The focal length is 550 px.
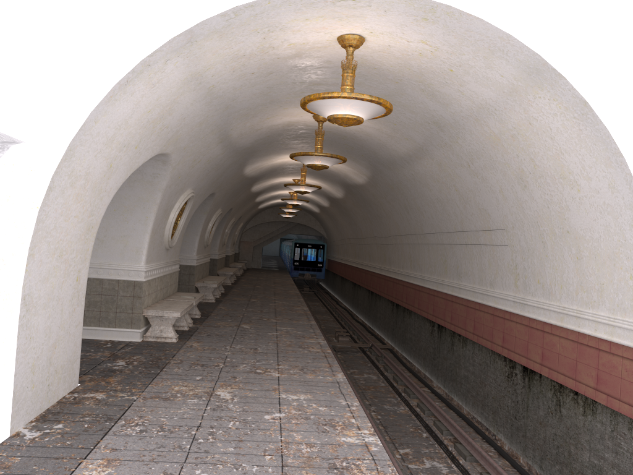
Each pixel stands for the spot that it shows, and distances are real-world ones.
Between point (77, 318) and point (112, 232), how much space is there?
310 cm

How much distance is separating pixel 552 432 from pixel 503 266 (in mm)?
2470

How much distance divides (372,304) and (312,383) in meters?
12.5

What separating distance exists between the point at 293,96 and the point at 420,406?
225 inches

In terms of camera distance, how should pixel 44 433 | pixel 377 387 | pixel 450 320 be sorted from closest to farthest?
1. pixel 44 433
2. pixel 450 320
3. pixel 377 387

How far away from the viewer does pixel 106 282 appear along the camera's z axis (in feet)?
28.9

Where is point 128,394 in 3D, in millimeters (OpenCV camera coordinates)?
(-2016, 1691, 5892)

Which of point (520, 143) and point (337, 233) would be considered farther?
point (337, 233)

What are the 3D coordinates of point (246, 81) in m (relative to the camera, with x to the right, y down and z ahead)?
(-0.88, -1.95, 6.87)

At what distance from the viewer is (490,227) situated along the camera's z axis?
855cm

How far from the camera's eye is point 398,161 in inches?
426

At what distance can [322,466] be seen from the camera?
14.3ft

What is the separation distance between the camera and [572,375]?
20.9 feet

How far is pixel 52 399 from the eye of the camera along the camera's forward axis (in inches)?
211

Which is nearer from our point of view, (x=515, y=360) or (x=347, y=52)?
(x=347, y=52)

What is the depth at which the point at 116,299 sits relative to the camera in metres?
8.82

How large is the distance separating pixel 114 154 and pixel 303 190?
8.74 metres

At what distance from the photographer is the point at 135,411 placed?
5.36 m

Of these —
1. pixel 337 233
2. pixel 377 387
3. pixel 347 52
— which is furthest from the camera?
pixel 337 233

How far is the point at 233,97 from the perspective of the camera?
7277 millimetres

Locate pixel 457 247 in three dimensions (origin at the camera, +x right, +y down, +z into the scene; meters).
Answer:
(2.65, 0.19, 10.33)

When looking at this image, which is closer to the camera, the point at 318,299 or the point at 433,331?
the point at 433,331

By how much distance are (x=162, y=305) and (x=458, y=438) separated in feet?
17.6
